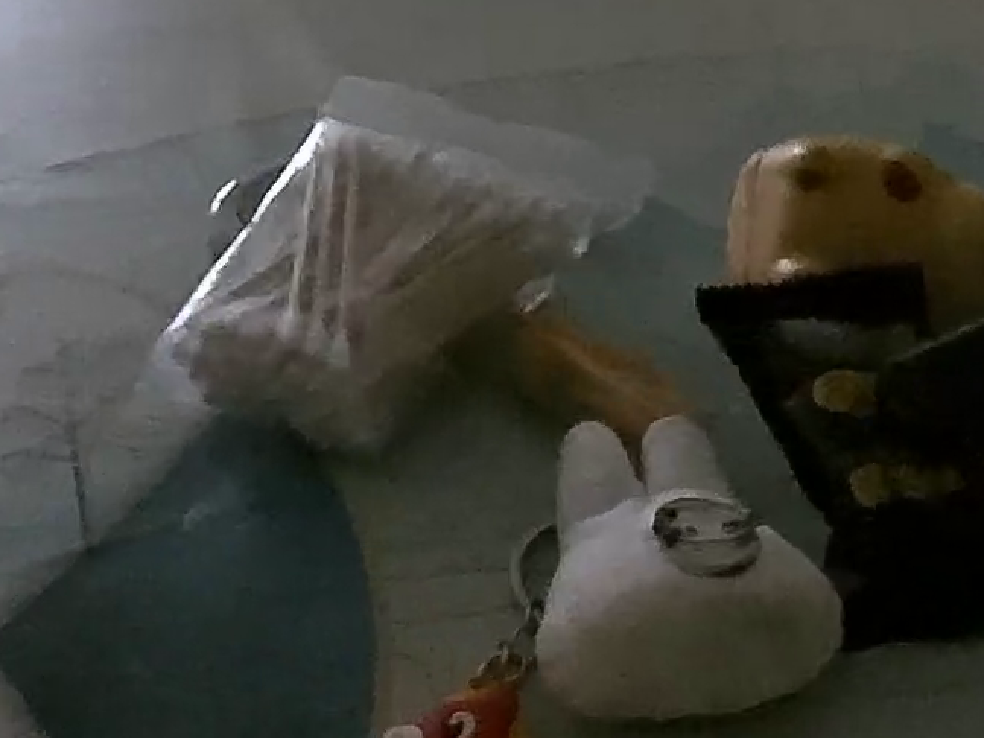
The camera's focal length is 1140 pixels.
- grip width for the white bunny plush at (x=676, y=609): 4.5 cm
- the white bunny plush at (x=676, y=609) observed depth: 17.9 cm
